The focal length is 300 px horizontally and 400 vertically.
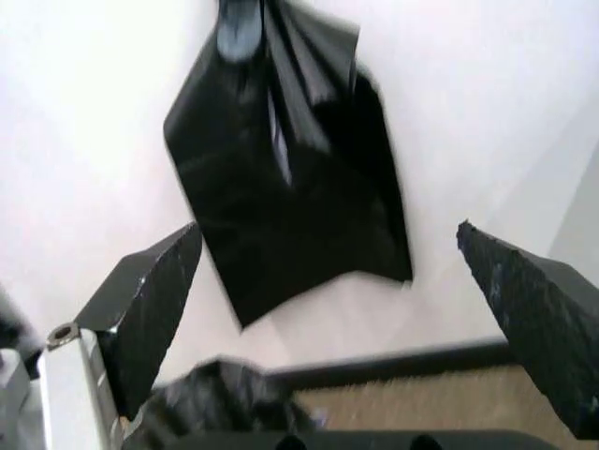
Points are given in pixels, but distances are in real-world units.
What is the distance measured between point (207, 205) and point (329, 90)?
214 mm

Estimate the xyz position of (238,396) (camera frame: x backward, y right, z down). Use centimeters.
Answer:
(-36.4, -6.7, 15.0)

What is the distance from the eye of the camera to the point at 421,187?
1.488 ft

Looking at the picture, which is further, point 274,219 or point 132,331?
point 274,219

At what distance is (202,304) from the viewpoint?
24.88 inches

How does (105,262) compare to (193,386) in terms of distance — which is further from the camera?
(105,262)

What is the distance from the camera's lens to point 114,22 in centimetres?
44.0

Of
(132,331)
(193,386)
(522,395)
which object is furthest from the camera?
(522,395)

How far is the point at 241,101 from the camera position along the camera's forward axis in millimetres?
392

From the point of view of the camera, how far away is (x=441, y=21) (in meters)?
0.369

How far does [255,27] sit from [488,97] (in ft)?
1.005

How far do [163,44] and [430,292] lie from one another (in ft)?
1.704

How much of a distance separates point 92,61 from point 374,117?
1.426ft

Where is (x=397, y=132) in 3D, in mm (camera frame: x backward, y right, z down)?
(-429, 146, -102)

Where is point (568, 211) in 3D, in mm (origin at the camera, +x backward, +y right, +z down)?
(-429, 393, -19)

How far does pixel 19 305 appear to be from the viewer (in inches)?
29.05

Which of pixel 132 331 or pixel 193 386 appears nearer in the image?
pixel 132 331

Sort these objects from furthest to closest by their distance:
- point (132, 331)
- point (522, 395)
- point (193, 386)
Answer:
point (522, 395), point (193, 386), point (132, 331)

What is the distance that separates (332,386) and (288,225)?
1.081ft

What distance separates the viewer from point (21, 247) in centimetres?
65.9

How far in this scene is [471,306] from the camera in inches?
20.43

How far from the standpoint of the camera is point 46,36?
46.6 cm

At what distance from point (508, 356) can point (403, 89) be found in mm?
417
